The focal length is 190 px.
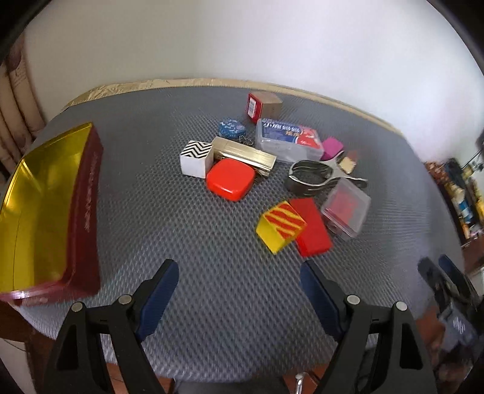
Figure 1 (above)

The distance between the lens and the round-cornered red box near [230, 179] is 20 cm.
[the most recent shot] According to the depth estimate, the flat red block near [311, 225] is 18 cm from the camera.
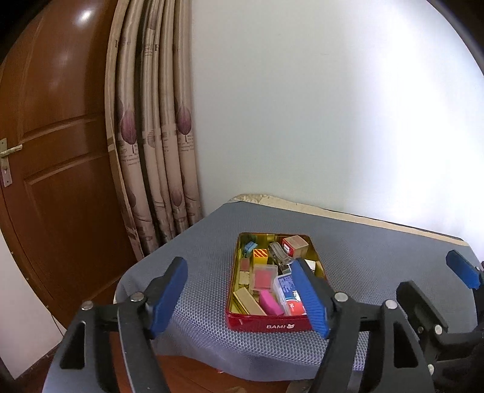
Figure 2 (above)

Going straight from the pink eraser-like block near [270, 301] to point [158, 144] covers 74 cm.
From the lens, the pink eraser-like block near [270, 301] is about 28 cm away.
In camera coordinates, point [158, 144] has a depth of 73 cm.
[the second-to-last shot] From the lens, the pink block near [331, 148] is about 26 cm away.
